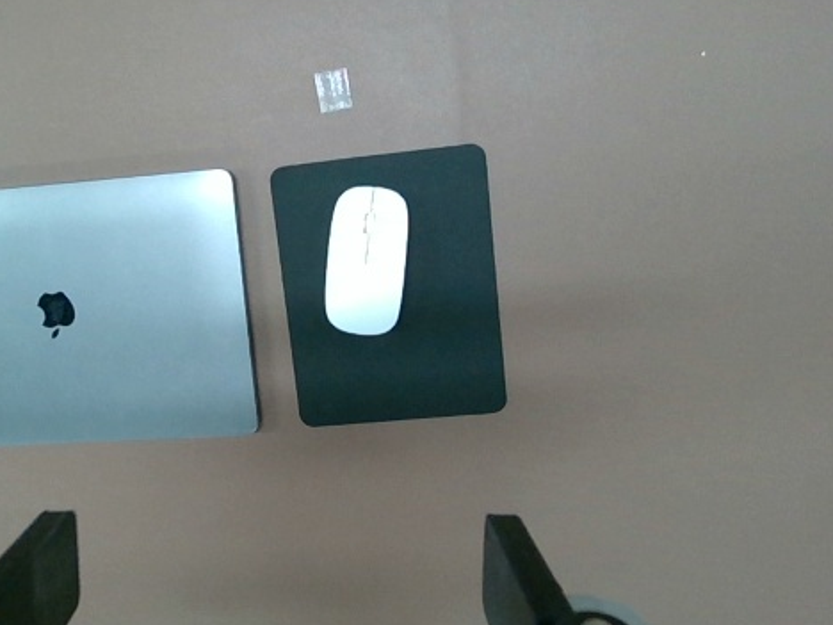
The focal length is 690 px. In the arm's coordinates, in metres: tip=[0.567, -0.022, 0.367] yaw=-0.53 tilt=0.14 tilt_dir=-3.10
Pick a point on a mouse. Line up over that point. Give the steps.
Mouse: pixel (365, 266)
Spot straight below the gripper: (367, 276)
Offset right in the image ~ -0.001 m
Offset up in the image ~ 0.008 m
Image right, in the arm's axes = (cos(yaw), sin(yaw)) = (cos(-0.53), sin(-0.53)) = (0.863, -0.506)
Image up, in the arm's axes = (-sin(yaw), cos(yaw)) = (0.506, 0.863)
Move = offset right * image right + offset up * image up = -0.001 * (0.863, -0.506) + 0.008 * (0.506, 0.863) = (0.003, 0.007) m
Target = tip + move = (0.567, -0.022) + (0.003, 0.007) = (0.570, -0.015) m
Distance to move = sqrt(0.003**2 + 0.007**2) = 0.008 m
Already lined up (within 0.02 m)? 0.008 < 0.02, so yes
